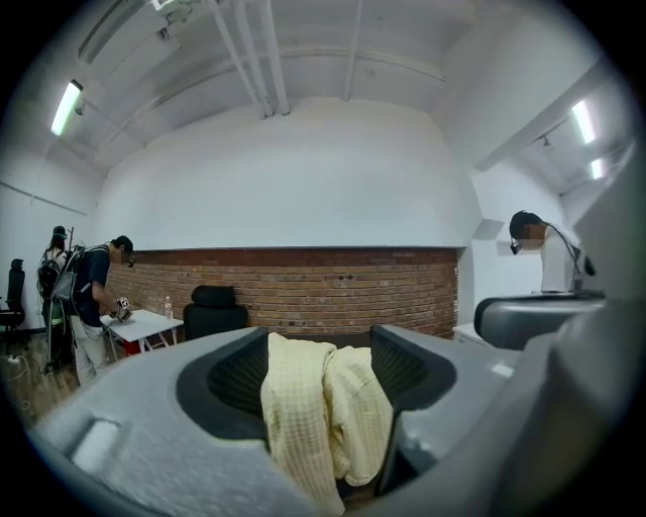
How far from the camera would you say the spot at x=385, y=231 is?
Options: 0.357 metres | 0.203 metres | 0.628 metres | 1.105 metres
1.105 metres

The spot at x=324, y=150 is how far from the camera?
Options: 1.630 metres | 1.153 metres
1.153 metres

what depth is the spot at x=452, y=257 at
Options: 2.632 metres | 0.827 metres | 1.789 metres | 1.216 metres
1.216 metres

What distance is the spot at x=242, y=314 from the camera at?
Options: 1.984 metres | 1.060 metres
1.060 metres

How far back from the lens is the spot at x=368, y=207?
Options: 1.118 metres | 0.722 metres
1.118 metres

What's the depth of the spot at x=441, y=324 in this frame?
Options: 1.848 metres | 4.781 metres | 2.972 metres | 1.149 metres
1.149 metres

